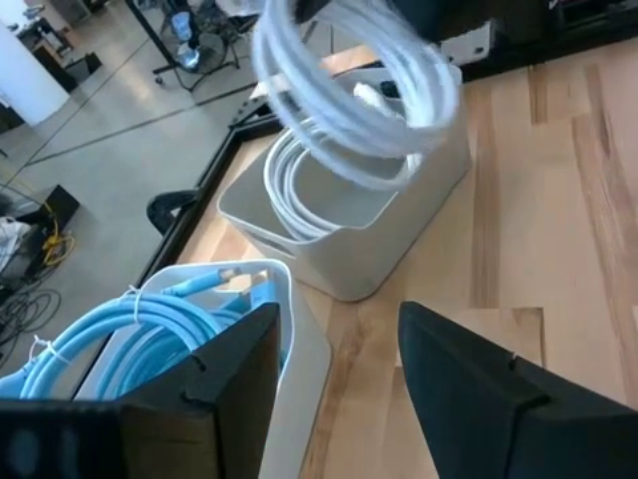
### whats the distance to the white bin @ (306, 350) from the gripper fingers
17.3 cm

